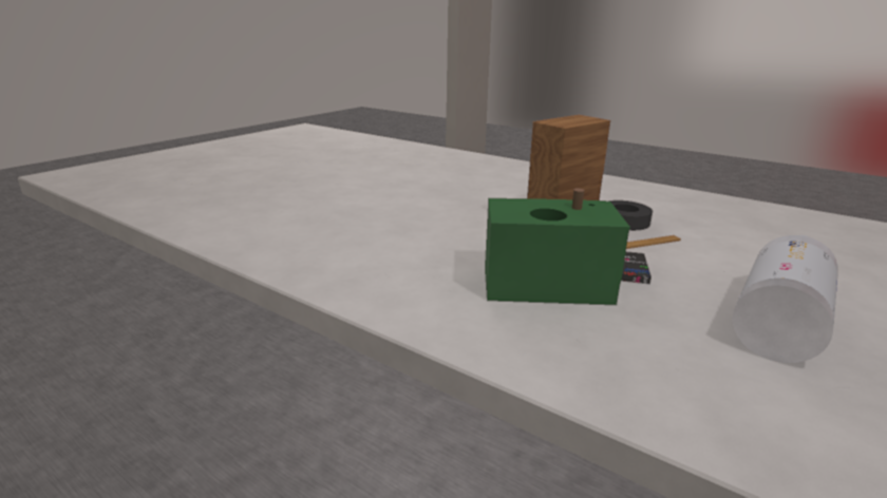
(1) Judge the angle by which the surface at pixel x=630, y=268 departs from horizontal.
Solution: 1°
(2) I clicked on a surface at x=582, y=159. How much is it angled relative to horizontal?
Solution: 90°
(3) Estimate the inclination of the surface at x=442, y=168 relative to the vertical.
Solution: 90°
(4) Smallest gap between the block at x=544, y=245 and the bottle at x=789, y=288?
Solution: 4 inches
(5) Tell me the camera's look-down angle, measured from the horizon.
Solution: 24°
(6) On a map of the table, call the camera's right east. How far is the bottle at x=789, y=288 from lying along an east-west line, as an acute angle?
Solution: 54°
